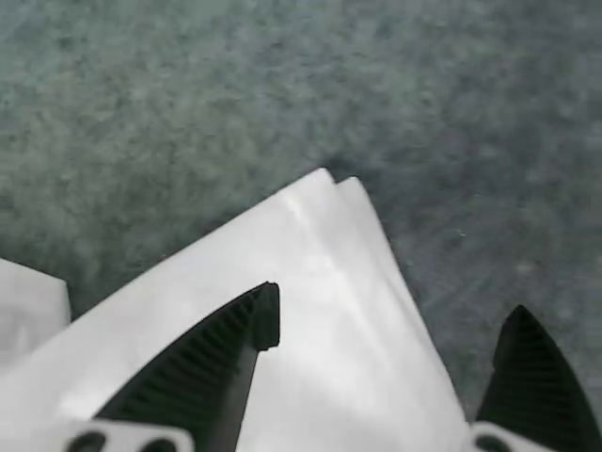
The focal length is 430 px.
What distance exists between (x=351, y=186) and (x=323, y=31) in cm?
6.1

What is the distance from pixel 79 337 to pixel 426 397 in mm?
153

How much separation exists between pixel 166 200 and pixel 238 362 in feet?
0.315

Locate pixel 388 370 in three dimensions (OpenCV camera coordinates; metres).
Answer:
(0.041, 0.066, 0.190)

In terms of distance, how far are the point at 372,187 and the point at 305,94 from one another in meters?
0.047

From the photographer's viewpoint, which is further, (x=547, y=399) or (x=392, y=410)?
(x=392, y=410)

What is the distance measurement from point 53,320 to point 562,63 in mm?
235

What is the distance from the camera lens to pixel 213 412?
83mm

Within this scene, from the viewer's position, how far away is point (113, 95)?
0.554 feet

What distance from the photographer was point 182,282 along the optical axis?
18.1 cm

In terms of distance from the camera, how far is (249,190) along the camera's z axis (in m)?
0.176

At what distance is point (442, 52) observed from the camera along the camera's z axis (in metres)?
0.168

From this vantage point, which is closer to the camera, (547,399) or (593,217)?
(547,399)

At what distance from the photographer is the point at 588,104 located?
173 mm

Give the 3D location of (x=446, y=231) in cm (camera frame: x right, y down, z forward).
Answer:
(6.3, 0.4, 18.0)

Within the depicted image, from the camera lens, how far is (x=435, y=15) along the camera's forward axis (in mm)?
166

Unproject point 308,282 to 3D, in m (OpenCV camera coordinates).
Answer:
(0.006, 0.026, 0.183)

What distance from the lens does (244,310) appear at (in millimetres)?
115

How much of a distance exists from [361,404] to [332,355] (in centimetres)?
2.7

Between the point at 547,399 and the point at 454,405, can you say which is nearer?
the point at 547,399

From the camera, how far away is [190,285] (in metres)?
0.181
